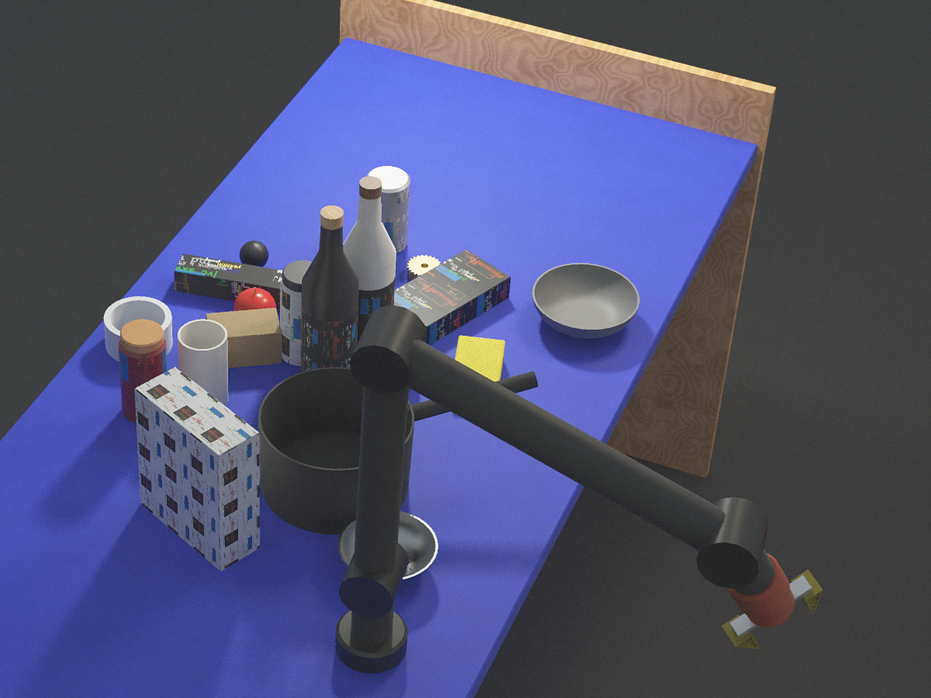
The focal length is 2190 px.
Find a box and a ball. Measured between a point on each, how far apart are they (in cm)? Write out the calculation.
Box: at (224, 278), depth ≈ 313.8 cm
Ball: at (254, 253), depth ≈ 318.9 cm
Difference in the image plane ≈ 5.2 cm
Depth difference = 318.9 − 313.8 = 5.1 cm
Total distance = √(difference in the image plane² + depth difference²) = √(5.2² + 5.1²) = 7.3 cm
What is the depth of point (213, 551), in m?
2.732
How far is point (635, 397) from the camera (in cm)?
396.3
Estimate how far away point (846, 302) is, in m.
4.446
